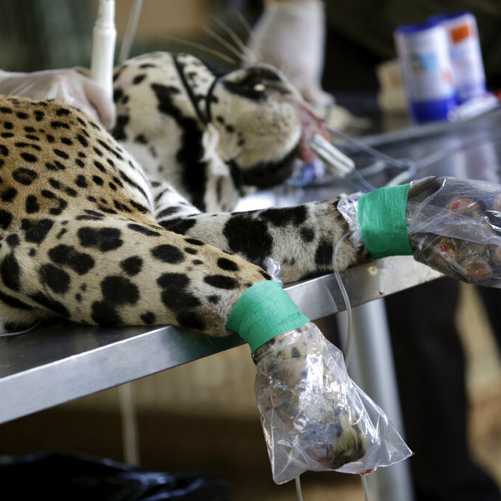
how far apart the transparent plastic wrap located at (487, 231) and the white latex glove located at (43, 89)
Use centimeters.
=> approx. 58.7 centimeters
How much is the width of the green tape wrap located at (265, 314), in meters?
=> approx. 0.053 meters
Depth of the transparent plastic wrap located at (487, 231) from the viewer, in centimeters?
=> approx. 113.2 centimeters
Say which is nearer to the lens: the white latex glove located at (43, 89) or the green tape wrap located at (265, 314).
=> the green tape wrap
